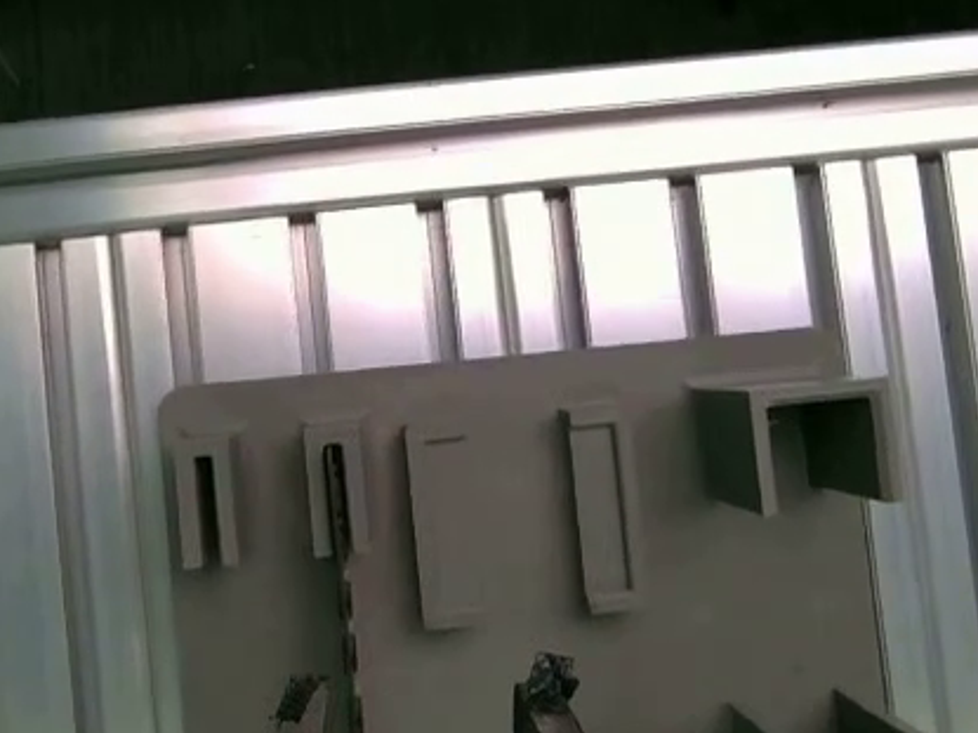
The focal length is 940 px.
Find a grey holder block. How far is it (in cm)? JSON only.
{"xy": [840, 446], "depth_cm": 26.2}
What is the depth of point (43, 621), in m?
0.280
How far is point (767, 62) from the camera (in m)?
0.294
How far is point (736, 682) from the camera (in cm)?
27.5
